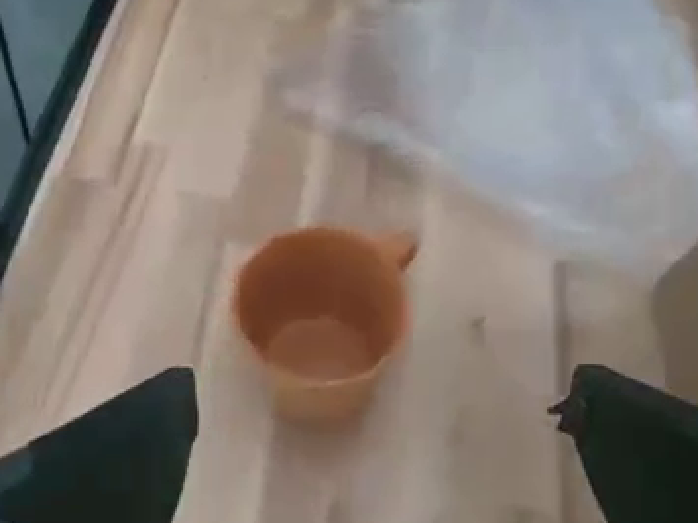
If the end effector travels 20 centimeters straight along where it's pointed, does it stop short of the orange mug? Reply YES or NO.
YES.

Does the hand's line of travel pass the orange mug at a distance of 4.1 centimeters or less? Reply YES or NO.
NO.

